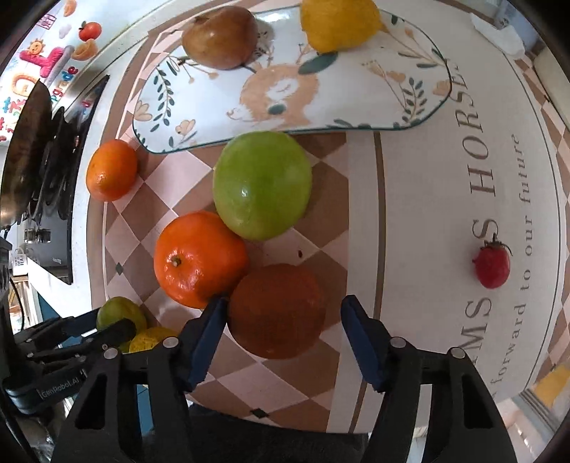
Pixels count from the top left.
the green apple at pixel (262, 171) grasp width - 0.052 m.
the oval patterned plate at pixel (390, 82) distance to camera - 0.119 m.
